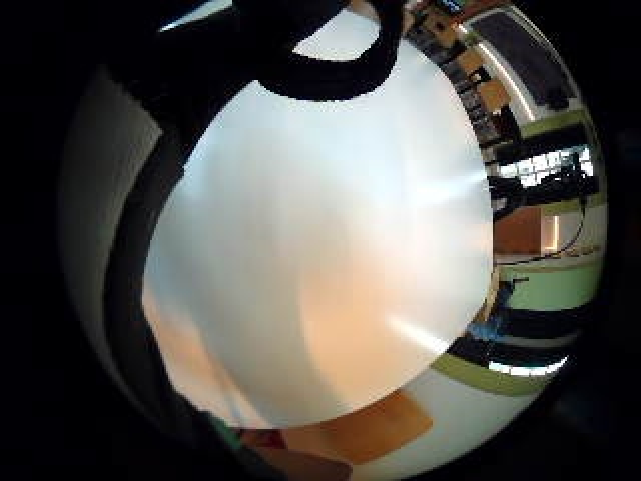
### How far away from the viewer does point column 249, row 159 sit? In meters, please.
0.094 meters

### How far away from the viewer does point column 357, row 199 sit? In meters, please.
0.131 meters

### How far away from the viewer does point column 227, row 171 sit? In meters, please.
0.089 meters

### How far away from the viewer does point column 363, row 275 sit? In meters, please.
0.135 meters

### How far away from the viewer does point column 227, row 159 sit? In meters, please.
0.089 meters

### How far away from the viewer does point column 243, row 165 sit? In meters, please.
0.093 meters

